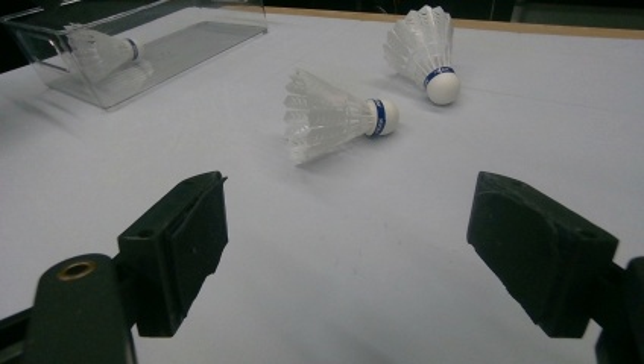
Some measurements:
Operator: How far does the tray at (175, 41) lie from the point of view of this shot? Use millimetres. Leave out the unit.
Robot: 359
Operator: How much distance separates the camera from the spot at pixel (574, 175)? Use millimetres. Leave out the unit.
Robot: 196
